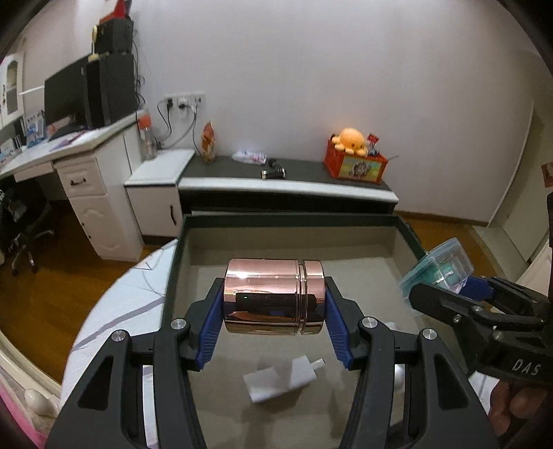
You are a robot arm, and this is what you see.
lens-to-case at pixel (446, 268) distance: 9.7 cm
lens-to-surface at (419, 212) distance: 162.3 cm
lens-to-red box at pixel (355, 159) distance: 105.2 cm
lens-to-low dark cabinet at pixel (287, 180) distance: 104.2 cm
